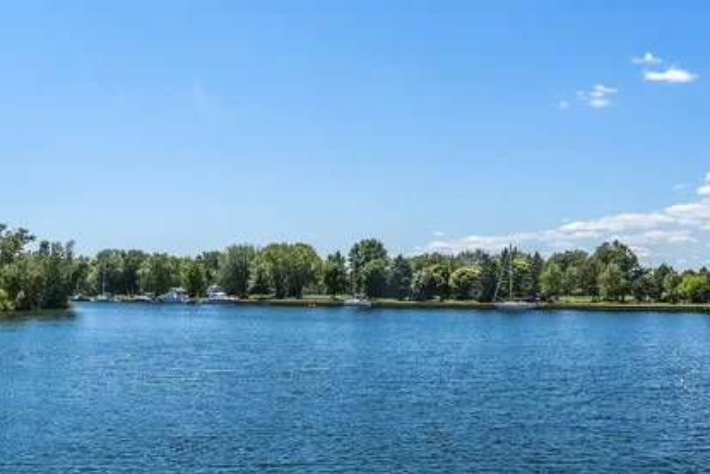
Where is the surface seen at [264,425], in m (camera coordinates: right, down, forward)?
(-4.87, 10.15, 39.84)

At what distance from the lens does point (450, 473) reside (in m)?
30.5

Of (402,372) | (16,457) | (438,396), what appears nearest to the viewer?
(16,457)

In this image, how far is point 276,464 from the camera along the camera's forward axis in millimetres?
31620

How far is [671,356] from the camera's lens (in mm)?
77972

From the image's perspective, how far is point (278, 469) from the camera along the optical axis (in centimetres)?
3083

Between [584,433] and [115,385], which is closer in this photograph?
[584,433]

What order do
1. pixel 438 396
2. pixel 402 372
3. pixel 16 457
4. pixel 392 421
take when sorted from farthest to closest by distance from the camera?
pixel 402 372 → pixel 438 396 → pixel 392 421 → pixel 16 457

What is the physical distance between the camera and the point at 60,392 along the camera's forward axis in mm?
50689

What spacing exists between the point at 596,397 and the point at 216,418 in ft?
83.6

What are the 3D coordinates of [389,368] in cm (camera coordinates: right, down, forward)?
(310, 1183, 6580)

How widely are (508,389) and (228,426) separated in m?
22.8

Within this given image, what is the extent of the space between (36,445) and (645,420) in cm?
3245

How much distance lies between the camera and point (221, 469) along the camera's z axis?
30.9 meters

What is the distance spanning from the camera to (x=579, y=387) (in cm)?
5419

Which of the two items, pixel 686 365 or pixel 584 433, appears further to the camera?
pixel 686 365

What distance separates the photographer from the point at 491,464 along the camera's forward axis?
104ft

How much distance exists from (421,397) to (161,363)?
101 ft

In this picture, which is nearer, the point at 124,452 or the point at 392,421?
the point at 124,452

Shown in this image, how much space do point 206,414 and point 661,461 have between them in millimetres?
24699

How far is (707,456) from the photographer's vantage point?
33719 mm

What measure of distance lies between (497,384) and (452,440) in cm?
2052

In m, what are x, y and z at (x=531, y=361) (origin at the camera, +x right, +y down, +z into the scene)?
(17.36, 12.31, 71.68)
